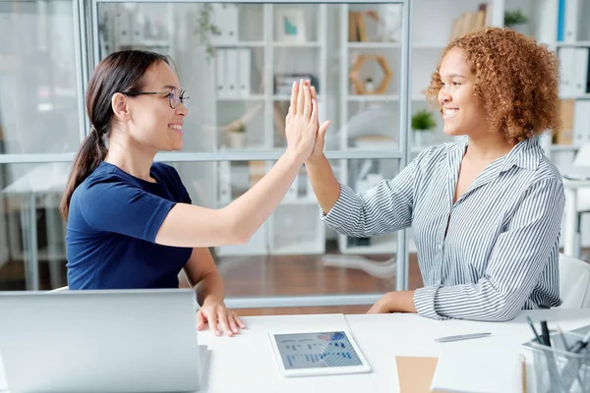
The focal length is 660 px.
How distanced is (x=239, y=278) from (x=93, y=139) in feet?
5.50

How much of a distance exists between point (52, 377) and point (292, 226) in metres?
2.21

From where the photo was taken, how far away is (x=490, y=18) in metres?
4.79

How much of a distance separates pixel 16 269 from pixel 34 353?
2.20 meters

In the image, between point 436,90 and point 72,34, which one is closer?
point 436,90

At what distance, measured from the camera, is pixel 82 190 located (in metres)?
1.59

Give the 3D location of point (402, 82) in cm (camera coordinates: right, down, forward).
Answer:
(50, -53, 306)

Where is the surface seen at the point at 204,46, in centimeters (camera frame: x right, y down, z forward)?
(-43, -71, 312)

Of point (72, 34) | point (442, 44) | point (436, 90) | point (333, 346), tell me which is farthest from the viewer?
point (442, 44)

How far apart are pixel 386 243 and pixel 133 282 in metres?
1.89

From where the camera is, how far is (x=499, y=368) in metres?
1.25

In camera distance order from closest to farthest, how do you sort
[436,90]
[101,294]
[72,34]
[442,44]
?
1. [101,294]
2. [436,90]
3. [72,34]
4. [442,44]

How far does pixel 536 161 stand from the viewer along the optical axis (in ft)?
5.69

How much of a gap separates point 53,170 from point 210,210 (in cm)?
189

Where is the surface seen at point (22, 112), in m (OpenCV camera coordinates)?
(-1.29, -0.40, 3.12)

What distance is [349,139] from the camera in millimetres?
3227

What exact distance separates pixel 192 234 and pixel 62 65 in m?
1.91

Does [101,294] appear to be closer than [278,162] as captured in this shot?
Yes

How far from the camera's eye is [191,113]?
3.17 meters

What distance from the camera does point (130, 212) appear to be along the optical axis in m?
1.49

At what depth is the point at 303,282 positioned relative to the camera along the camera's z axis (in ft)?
10.9

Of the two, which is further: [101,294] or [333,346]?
[333,346]

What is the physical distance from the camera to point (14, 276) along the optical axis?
10.4 feet
